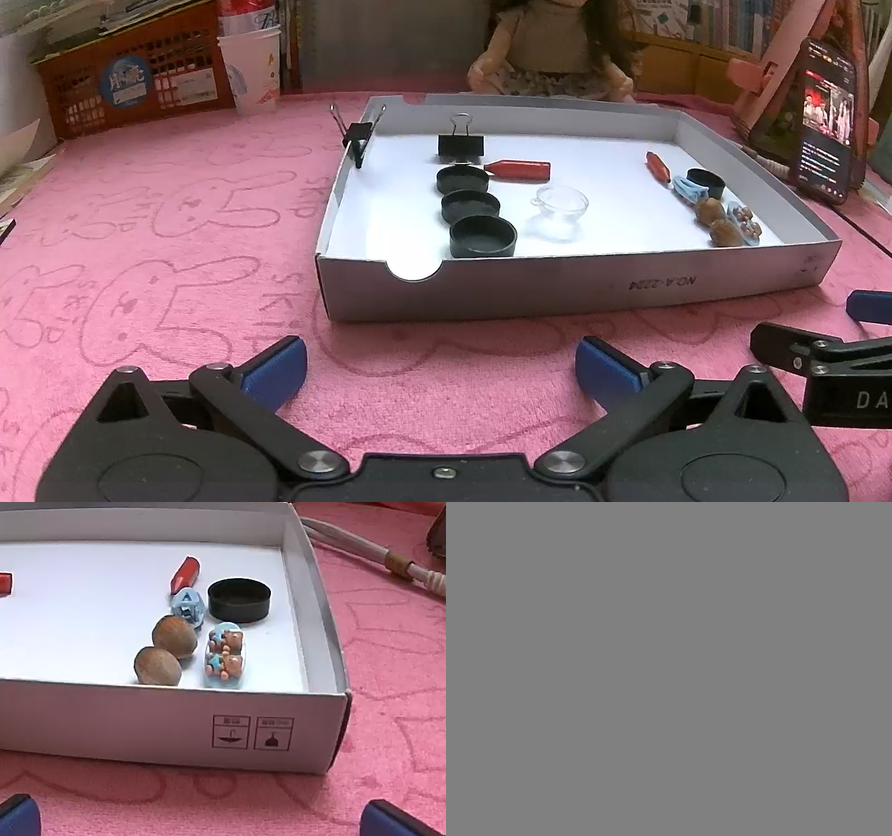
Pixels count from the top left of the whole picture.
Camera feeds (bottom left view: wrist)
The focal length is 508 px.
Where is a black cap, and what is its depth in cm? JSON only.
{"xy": [239, 598], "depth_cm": 27.0}
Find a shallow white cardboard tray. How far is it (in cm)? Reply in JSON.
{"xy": [48, 718], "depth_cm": 16.9}
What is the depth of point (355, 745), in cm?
19.2
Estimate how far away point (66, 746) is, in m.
0.177
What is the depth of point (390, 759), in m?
0.186
